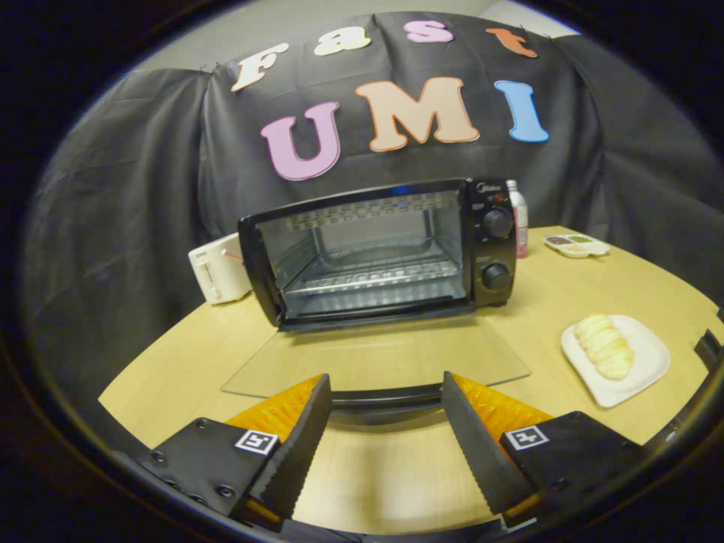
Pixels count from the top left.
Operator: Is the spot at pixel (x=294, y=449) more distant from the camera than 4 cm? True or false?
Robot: true
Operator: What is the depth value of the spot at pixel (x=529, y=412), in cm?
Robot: ~7.2 cm
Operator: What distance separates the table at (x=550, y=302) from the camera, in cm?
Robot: ~29.6 cm
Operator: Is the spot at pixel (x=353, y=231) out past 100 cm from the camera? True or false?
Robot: false
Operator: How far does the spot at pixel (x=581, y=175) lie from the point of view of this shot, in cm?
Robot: ~57.6 cm
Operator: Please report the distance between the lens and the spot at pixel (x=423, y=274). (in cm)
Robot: ~34.8 cm
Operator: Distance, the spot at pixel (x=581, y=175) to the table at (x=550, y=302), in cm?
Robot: ~76.4 cm
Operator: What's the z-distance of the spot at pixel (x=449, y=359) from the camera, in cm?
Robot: ~24.3 cm
